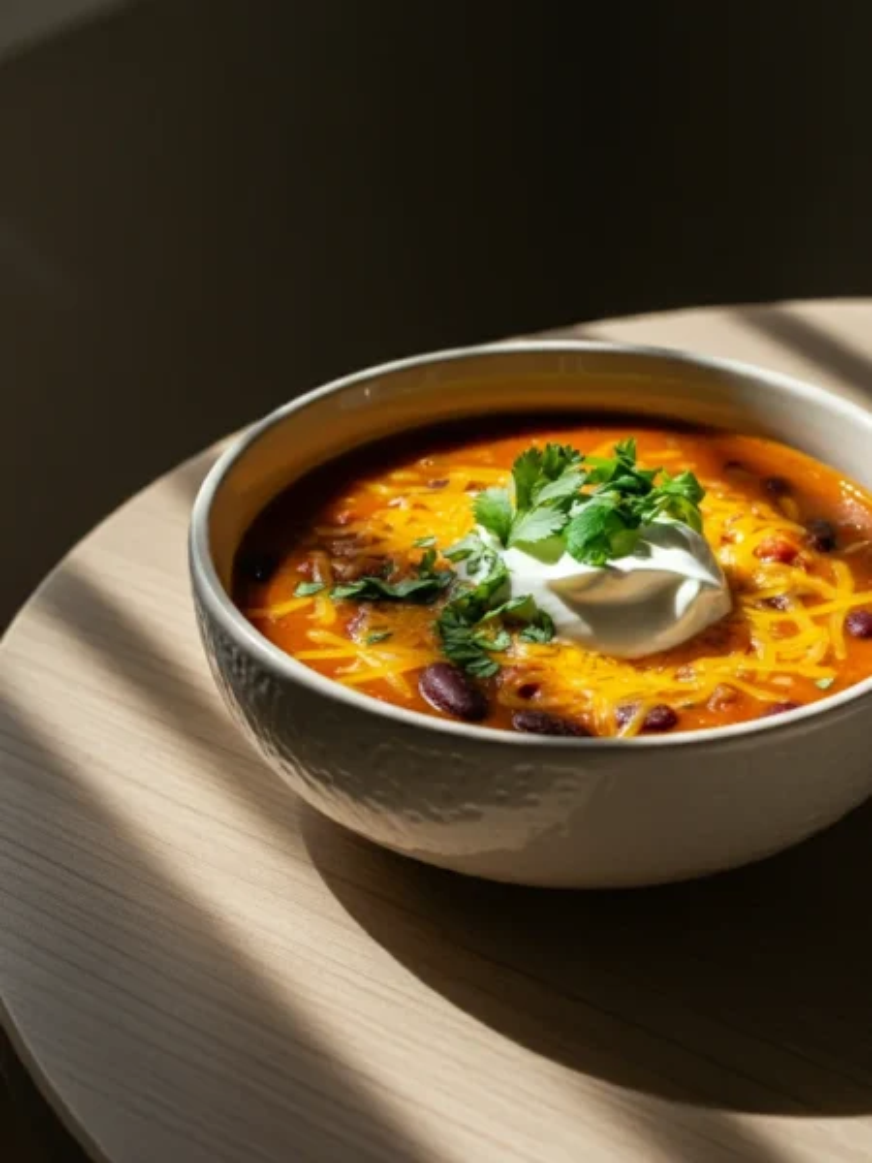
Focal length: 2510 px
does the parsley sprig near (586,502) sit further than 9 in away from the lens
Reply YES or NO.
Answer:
YES
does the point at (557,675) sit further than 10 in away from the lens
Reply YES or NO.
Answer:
YES
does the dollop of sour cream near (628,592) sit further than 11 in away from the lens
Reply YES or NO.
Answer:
YES
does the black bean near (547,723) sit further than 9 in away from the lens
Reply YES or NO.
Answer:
YES
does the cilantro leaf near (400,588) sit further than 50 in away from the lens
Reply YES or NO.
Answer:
NO
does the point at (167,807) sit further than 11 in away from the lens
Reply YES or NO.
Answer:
YES
